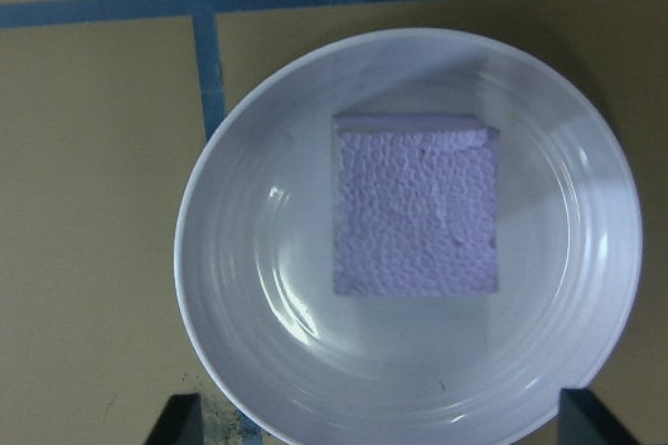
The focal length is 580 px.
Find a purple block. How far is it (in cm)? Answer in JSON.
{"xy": [417, 207], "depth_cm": 20.0}
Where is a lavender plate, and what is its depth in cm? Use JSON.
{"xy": [240, 309], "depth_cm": 26.7}
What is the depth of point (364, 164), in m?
0.20
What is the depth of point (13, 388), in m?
0.28
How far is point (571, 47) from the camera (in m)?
0.25
